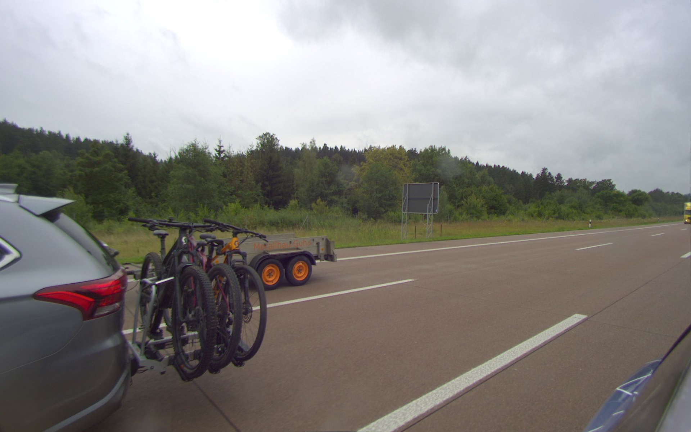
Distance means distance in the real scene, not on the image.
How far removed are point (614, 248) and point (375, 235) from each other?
40.0 feet

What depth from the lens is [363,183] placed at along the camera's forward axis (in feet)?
156

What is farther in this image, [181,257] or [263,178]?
[263,178]

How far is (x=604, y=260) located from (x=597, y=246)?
585cm

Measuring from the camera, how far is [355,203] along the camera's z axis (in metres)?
52.7

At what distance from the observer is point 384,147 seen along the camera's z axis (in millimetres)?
55831

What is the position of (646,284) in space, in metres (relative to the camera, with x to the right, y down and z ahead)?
(6.42, 1.48, 7.52)

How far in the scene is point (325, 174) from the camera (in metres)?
46.2

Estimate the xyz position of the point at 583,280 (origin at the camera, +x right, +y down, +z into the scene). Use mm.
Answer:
(5464, 1480, 8028)

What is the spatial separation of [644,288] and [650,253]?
8.47 meters

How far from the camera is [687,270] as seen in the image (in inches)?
372

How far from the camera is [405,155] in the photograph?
56742mm

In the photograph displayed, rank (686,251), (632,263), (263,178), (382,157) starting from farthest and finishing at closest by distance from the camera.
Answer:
(263,178), (382,157), (686,251), (632,263)

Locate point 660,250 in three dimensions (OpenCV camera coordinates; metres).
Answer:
(13.09, 1.53, 14.62)

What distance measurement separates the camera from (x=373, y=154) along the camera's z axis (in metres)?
56.9

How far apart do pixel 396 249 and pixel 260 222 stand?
18038 mm

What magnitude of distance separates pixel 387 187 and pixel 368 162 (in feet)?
33.7

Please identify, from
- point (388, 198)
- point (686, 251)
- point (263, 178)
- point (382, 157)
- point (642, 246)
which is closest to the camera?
point (686, 251)

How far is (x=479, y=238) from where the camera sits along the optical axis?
21.1 metres

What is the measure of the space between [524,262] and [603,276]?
8.36 ft

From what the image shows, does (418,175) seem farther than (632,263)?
Yes

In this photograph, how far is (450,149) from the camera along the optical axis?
213 ft

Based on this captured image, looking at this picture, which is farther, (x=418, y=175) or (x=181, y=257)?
(x=418, y=175)
